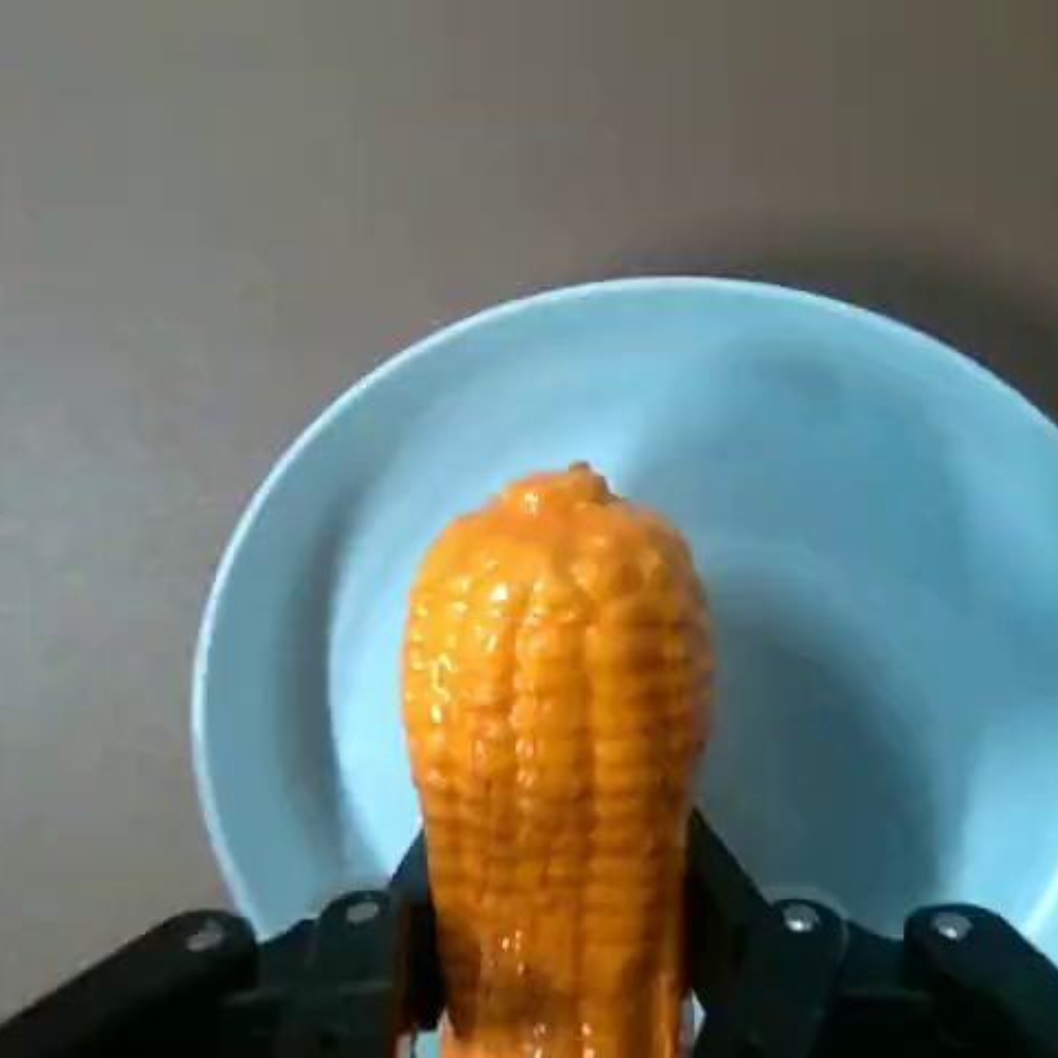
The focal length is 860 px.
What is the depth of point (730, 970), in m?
0.10
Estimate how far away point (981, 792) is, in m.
0.17
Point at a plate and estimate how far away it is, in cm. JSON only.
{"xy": [962, 706], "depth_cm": 16.3}
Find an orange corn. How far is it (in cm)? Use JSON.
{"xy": [556, 684], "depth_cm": 10.7}
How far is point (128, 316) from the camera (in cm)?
16.5
